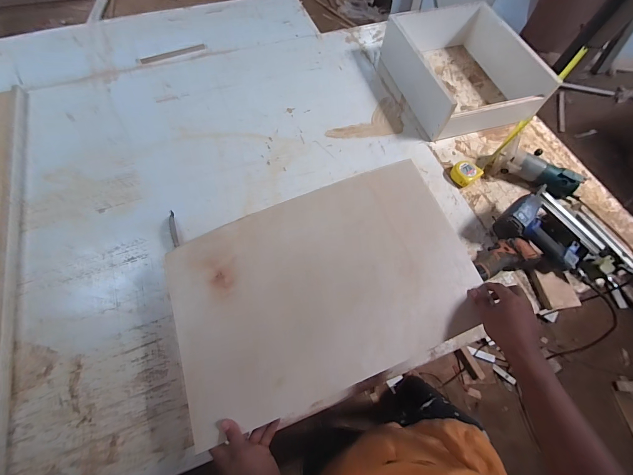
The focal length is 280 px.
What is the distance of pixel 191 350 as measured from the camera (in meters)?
0.504

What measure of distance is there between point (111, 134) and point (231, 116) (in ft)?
1.222

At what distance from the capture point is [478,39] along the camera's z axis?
1042mm

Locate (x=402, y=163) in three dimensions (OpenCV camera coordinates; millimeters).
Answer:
(194, -168, 635)

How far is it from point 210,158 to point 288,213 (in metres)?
0.403

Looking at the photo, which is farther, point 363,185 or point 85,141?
point 85,141

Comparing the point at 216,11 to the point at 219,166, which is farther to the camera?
the point at 216,11

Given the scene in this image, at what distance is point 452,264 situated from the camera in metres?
0.566

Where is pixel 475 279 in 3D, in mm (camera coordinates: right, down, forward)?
(316, 83, 556)

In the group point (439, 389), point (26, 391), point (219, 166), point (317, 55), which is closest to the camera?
point (26, 391)

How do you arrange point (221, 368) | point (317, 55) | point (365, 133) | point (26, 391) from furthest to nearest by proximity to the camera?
point (317, 55) → point (365, 133) → point (26, 391) → point (221, 368)

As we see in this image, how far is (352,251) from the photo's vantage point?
559 mm

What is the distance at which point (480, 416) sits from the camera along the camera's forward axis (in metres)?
1.245

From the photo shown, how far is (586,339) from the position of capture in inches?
52.80

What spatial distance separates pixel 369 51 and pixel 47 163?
45.05 inches

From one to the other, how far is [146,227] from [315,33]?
0.975m

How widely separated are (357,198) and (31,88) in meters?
1.167

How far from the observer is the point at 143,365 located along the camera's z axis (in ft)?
2.005

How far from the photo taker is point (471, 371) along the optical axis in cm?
131.3

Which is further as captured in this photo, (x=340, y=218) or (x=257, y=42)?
(x=257, y=42)

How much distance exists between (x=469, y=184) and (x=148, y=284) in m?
0.918

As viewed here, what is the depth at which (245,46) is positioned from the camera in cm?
108.4

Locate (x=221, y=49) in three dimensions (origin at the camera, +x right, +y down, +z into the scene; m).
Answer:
(-0.365, -0.724, 1.077)
